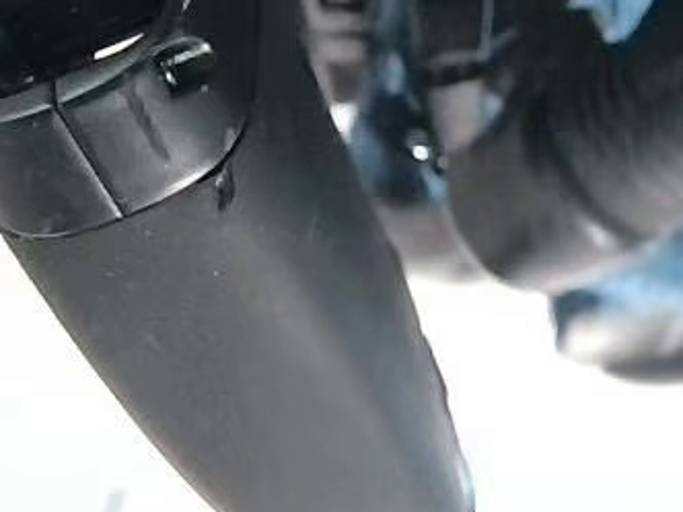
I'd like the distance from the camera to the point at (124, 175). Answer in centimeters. Its depth is about 6.4 cm.
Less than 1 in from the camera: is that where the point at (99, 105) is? no
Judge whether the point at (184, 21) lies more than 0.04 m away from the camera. yes
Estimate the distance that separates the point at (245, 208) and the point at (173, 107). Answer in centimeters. They're about 1.4 cm apart.
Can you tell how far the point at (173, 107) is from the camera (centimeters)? Approximately 6.3 cm.
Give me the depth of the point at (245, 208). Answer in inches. The camera is 2.7 in from the point at (245, 208).
